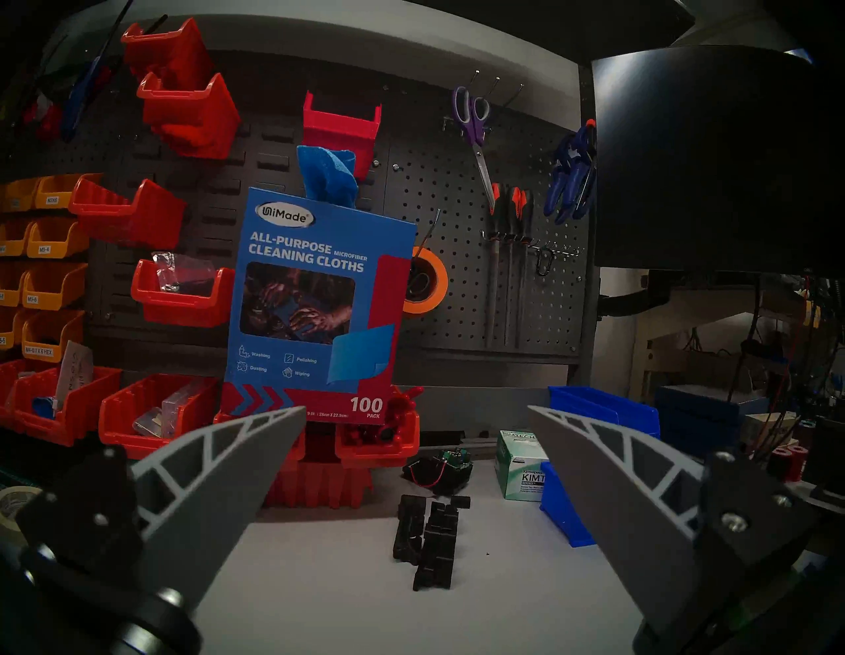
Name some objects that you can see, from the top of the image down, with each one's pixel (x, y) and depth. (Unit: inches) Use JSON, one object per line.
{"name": "red plastic bin", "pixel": [180, 58], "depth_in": 13.6}
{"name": "purple scissors", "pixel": [471, 113], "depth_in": 19.7}
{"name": "red plastic bin", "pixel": [203, 123], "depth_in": 14.2}
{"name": "red plastic bin", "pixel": [330, 131], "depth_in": 15.8}
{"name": "blue pliers", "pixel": [570, 193], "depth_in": 21.2}
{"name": "red plastic bin", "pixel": [153, 219], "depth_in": 14.6}
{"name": "orange spool", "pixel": [429, 263], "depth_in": 21.3}
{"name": "red plastic bin", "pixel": [159, 306], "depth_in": 13.2}
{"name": "blue plastic bin", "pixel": [589, 402], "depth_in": 20.7}
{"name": "red plastic bin", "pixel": [118, 412], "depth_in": 12.8}
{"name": "red plastic bin", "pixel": [356, 446], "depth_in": 15.0}
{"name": "green white tissue box", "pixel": [520, 456], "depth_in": 19.3}
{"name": "black plastic part", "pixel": [459, 501], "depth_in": 18.3}
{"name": "blue plastic bin", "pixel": [555, 502], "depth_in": 16.7}
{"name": "black plastic part", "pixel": [407, 545], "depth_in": 13.7}

